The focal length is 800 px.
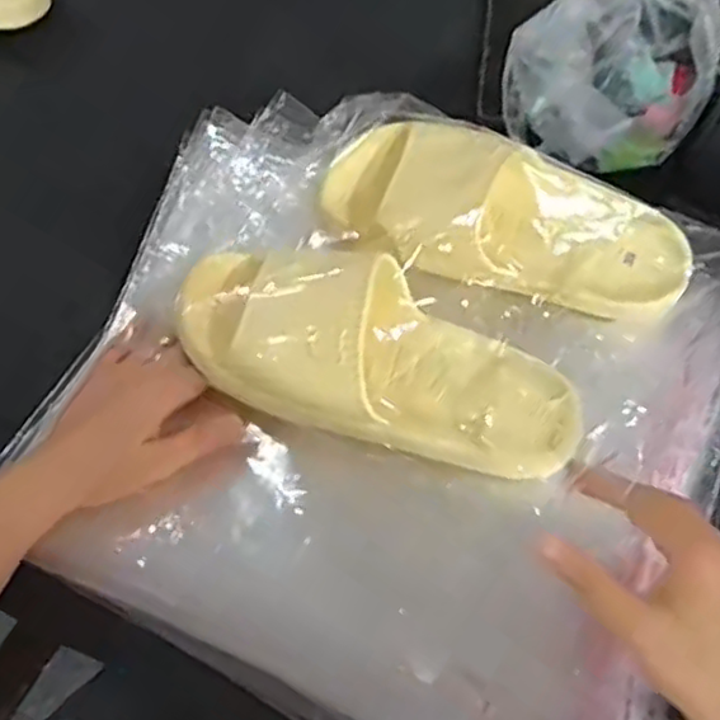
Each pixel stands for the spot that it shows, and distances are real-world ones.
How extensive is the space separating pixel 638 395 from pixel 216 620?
299 mm

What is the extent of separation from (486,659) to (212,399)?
224 mm

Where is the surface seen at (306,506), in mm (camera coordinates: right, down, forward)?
(-32, 88, 478)

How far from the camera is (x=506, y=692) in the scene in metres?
0.434

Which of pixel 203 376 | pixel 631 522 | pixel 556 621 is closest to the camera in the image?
pixel 631 522

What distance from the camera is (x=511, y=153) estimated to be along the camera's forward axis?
0.510 meters

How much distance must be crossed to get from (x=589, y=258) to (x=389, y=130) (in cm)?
16.4

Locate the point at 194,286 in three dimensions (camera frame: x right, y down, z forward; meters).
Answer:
(-0.109, -0.048, 0.526)

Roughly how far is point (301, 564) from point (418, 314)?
0.163 m

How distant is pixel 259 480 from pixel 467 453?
0.420 feet

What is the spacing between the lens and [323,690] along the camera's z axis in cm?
44.4

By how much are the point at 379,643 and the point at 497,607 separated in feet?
0.227

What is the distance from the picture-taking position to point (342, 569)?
0.459 metres

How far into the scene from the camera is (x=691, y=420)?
51.6 cm

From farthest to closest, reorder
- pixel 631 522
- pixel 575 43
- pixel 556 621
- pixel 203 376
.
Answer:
pixel 575 43 > pixel 203 376 > pixel 556 621 > pixel 631 522

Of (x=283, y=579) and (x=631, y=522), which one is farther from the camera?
(x=283, y=579)

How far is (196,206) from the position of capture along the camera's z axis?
546 millimetres

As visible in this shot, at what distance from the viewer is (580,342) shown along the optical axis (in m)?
0.536

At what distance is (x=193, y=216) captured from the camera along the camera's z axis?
547 millimetres

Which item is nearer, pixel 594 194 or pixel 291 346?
pixel 291 346

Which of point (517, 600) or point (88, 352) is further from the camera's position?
point (88, 352)

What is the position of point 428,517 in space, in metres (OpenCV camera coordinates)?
(0.040, 0.091, 0.461)

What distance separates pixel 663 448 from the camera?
0.501 m
